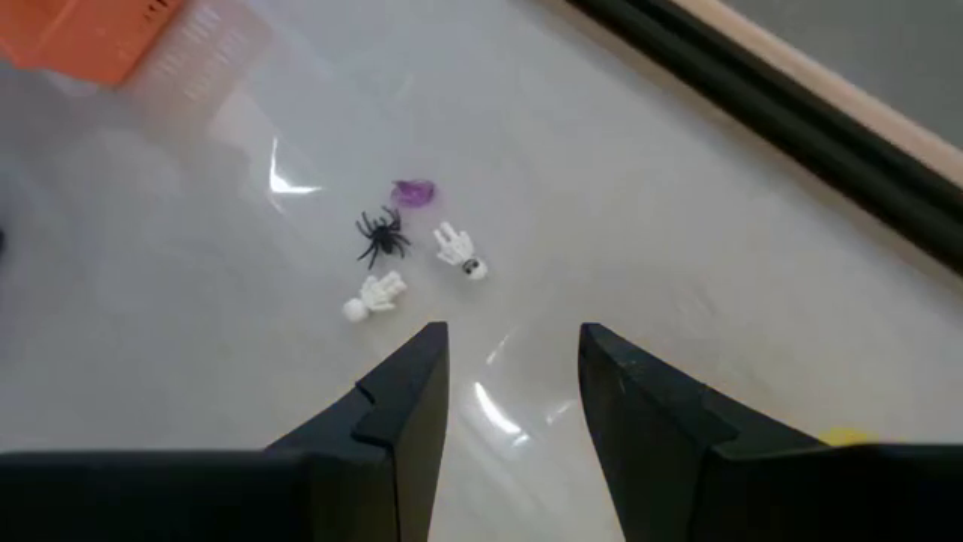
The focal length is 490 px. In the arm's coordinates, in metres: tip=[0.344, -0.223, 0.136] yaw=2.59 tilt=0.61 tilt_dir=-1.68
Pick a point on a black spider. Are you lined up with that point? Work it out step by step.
Black spider: pixel (384, 232)
Where the gripper would land if it went straight down: (582, 359)
Gap right in the image: about -0.102 m
Gap up in the image: about 0.068 m
Image right, in the arm's axes = (cos(yaw), sin(yaw)) = (cos(2.59), sin(2.59)) = (-0.852, 0.524)
Image up, in the arm's axes = (-sin(yaw), cos(yaw)) = (-0.524, -0.852)
Move = gap right * image right + gap up * image up = -0.102 * (-0.852, 0.524) + 0.068 * (-0.524, -0.852) = (0.051, -0.111) m
Goal = tip + move = (0.344, -0.223) + (0.051, -0.111) = (0.395, -0.334) m
Length of the move = sqrt(0.051^2 + (-0.111)^2) = 0.122 m
Lined up (within 0.02 m)? 0.122 >= 0.02, so no
